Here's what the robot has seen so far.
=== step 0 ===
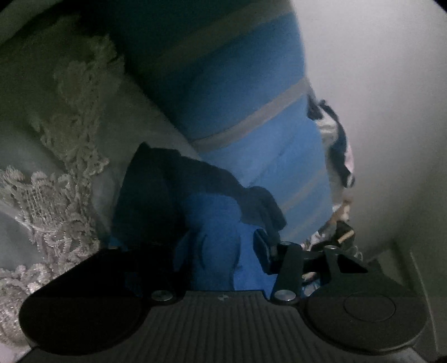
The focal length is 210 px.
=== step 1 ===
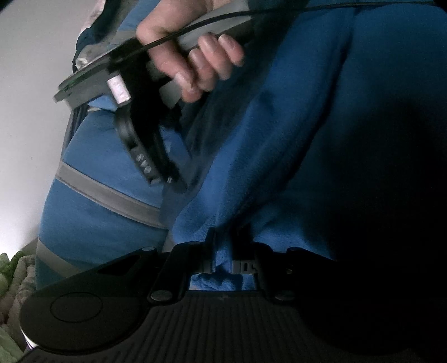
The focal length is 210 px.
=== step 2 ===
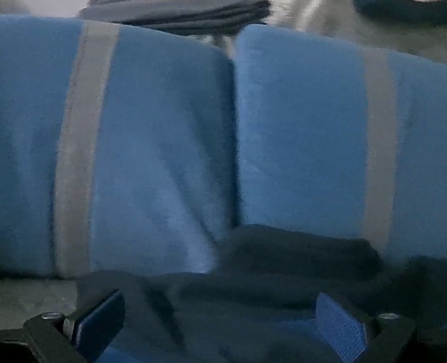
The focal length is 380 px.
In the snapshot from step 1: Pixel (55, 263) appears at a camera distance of 325 mm.
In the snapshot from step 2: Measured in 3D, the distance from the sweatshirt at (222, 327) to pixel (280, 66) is 322 mm.
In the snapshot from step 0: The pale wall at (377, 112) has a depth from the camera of 798 mm.
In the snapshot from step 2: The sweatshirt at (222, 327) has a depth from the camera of 306 mm.
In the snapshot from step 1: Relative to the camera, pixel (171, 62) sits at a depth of 137 mm.
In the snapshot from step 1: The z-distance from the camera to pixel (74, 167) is 364 mm.
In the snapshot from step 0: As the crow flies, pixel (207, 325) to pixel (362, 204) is 1616 mm.
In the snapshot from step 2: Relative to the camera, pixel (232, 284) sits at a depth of 336 mm.
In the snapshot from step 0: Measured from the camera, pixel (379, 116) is 817 mm away.
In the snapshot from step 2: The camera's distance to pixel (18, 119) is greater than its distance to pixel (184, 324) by 54 mm.
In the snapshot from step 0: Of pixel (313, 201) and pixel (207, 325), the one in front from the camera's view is pixel (207, 325).
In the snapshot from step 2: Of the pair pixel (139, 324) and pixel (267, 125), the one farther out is pixel (267, 125).
